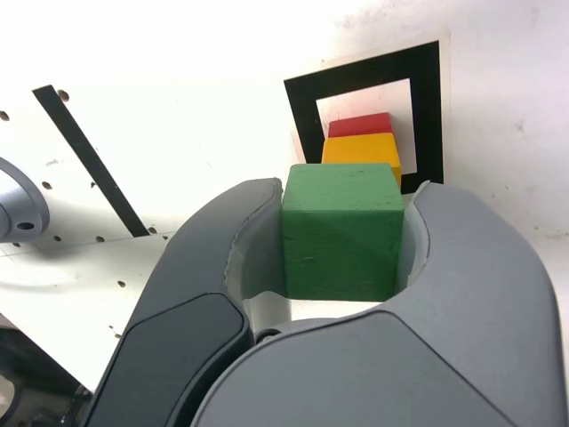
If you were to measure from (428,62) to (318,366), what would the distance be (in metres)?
0.214

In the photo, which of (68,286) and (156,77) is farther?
(68,286)

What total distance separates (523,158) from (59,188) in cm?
38.4

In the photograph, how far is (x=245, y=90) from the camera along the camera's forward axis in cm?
24.0

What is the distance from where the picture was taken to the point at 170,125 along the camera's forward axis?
0.868 feet

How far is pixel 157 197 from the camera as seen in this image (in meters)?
0.309

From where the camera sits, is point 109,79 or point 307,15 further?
point 109,79

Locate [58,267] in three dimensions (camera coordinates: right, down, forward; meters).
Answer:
(-0.255, 0.061, 0.392)

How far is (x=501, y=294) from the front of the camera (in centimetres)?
6.3

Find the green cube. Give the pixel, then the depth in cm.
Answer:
(342,231), 10.5 cm

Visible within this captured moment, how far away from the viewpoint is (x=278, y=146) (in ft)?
0.858

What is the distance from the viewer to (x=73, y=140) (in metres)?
0.286

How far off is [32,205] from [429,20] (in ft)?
1.180

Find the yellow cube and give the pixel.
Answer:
(363,156)

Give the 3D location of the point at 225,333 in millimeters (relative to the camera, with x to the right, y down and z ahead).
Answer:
(-11, 23, 67)

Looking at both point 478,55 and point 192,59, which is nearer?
point 478,55

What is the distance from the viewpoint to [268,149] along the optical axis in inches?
10.42

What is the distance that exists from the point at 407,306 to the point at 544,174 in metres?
0.248

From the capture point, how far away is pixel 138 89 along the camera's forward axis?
0.822 feet
